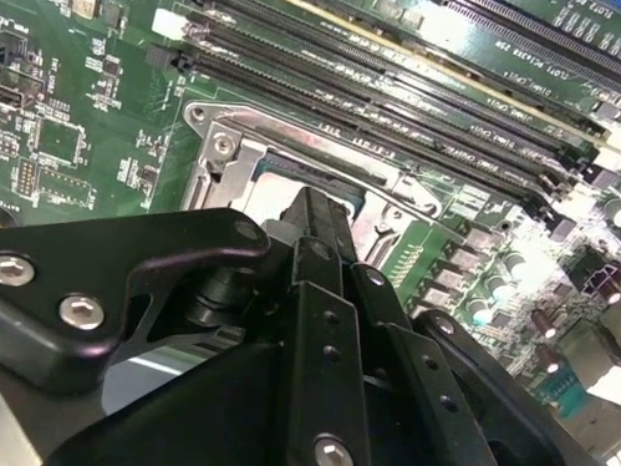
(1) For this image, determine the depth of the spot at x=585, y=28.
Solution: 0.164 m
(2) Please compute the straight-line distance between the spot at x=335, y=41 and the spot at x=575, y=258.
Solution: 0.135 m
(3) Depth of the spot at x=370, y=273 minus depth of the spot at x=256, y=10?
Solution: -0.028 m
